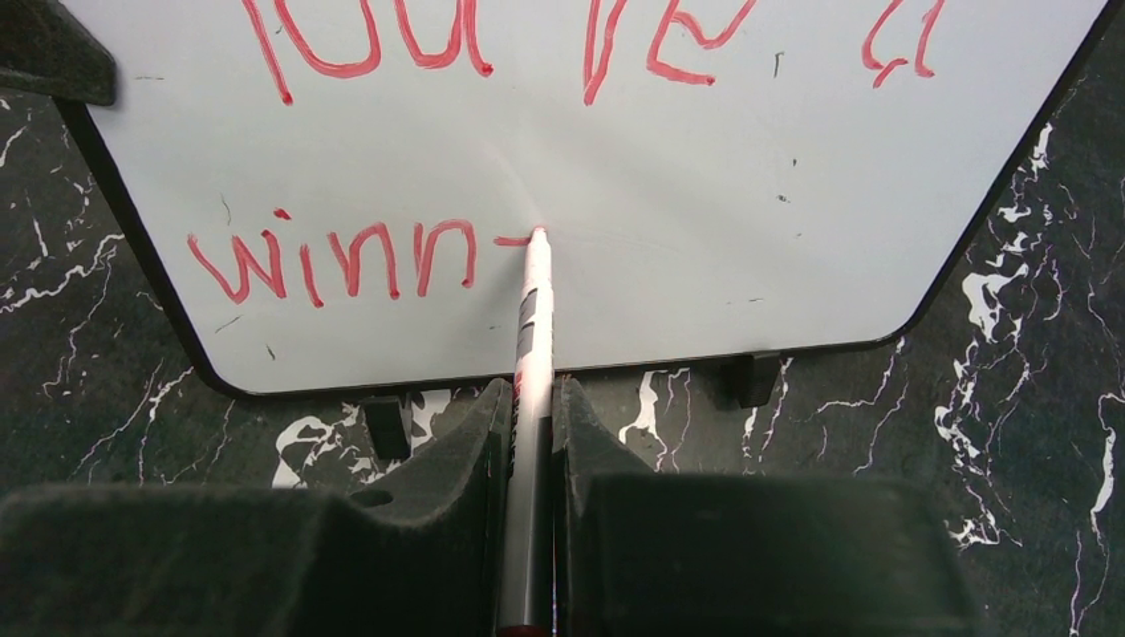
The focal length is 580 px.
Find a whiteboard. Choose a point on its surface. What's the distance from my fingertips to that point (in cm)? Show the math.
Where the fingertips would meet: at (534, 392), depth ≈ 14.9 cm
Whiteboard: at (747, 149), depth ≈ 18.1 cm
Forward = object depth - fingertip depth = 18.1 - 14.9 = 3.2 cm
Right of the fingertips ≈ 6.6 cm
Down from the fingertips ≈ -7.3 cm
Straight-line distance = √(forward² + right² + down²) = √(3.2² + 6.6² + (-7.3)²) = 10.3 cm
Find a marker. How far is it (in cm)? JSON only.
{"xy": [528, 534], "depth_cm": 10.1}
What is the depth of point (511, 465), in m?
0.118
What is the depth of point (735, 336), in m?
0.238
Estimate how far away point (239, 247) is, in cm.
17.7
